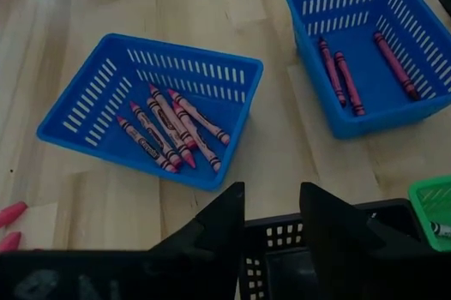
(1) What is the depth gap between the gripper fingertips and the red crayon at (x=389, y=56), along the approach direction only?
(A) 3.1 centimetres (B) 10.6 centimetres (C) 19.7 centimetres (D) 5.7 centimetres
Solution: C
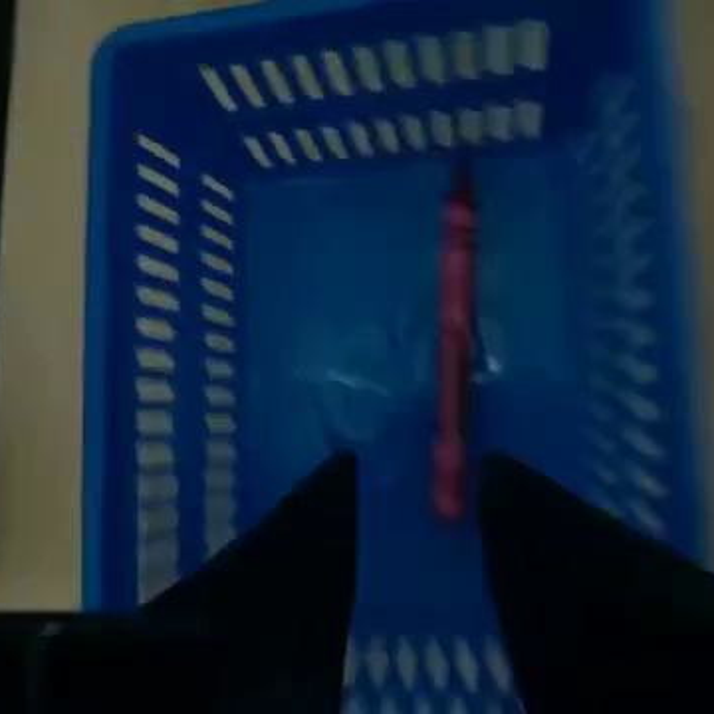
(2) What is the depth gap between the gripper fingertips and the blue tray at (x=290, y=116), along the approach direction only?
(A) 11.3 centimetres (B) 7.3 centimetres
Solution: B
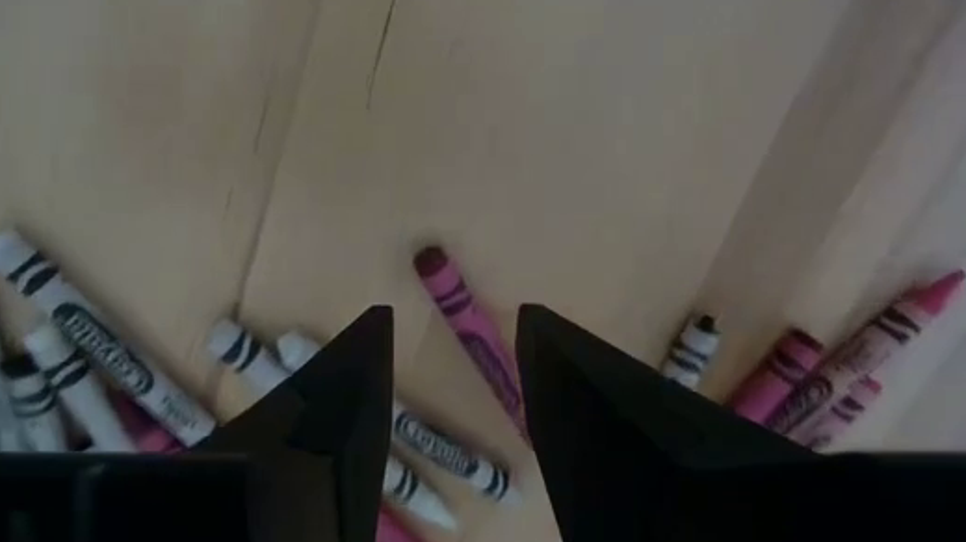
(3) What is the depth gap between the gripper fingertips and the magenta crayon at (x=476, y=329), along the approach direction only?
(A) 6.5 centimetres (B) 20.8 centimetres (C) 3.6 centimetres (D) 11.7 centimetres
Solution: C
